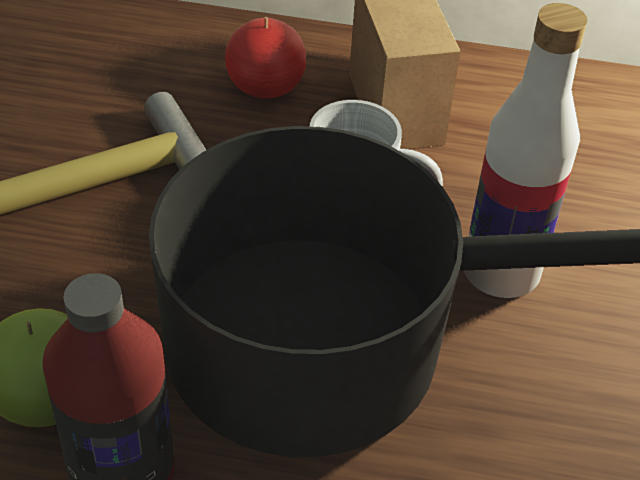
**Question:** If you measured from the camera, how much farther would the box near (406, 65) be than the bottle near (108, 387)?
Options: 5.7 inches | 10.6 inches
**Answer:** 10.6 inches

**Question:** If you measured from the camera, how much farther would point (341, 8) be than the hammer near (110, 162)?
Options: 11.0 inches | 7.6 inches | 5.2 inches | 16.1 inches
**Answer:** 16.1 inches

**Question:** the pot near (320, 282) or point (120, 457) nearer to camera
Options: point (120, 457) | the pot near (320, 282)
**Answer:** point (120, 457)

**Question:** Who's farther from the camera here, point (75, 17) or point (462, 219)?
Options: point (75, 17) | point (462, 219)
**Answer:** point (75, 17)

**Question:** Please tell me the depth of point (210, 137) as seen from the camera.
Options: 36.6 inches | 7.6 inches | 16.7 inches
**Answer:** 36.6 inches

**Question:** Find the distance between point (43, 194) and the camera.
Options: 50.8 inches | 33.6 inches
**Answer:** 33.6 inches

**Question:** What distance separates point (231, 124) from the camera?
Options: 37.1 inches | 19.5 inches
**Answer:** 37.1 inches

